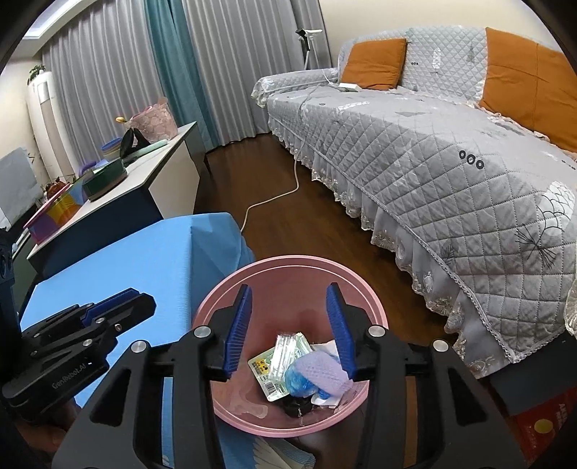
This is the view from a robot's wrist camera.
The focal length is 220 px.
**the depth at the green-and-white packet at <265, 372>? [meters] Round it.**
approx. 0.36m

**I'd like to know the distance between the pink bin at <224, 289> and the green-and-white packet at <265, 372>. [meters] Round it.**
approx. 0.19m

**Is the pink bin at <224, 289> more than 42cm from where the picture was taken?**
no

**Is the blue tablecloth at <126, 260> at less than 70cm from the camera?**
yes

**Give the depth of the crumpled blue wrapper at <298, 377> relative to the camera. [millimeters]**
approx. 309mm

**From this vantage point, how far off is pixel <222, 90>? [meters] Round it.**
approx. 1.73m

